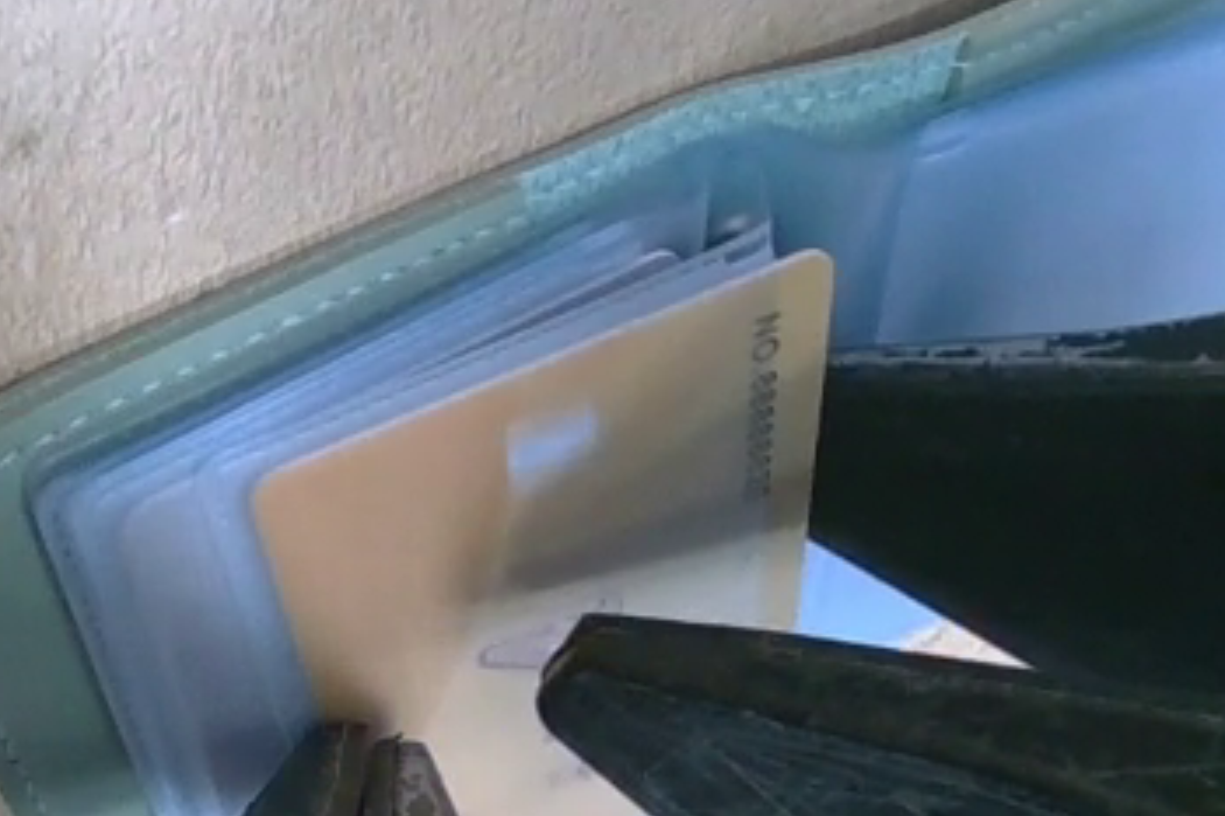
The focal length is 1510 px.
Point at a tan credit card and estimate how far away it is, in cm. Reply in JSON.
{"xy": [593, 485], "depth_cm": 13.9}
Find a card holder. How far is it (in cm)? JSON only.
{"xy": [831, 117], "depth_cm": 13.5}
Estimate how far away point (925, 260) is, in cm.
15.0
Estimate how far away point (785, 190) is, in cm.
13.7
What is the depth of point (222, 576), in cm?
12.6
